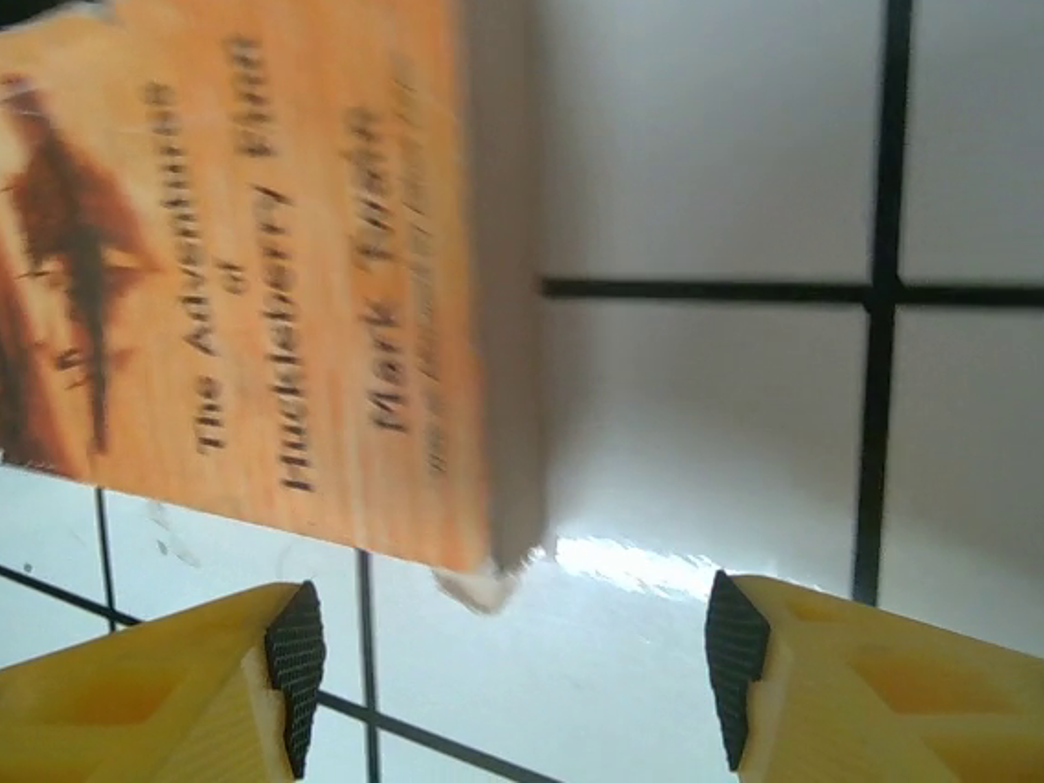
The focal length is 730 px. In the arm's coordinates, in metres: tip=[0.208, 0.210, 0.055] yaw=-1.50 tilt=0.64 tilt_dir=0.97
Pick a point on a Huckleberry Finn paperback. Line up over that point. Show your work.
Huckleberry Finn paperback: pixel (239, 250)
Spot straight below the gripper: (630, 524)
Offset right in the picture ≈ -0.066 m
Offset up in the picture ≈ 0.051 m
Picture right, in the arm's axes = (cos(yaw), sin(yaw)) = (cos(-1.50), sin(-1.50)) = (0.071, -0.997)
Picture up, in the arm's axes = (-sin(yaw), cos(yaw)) = (0.997, 0.071)
Move = offset right × picture right + offset up × picture up = -0.066 × (0.071, -0.997) + 0.051 × (0.997, 0.071) = (0.046, 0.069) m
Goal = tip + move = (0.208, 0.210) + (0.046, 0.069) = (0.254, 0.279) m
Distance to move = √(0.046² + 0.069²) = 0.083 m
Already lined up (within 0.02 m)? 0.083 ≥ 0.02, so no
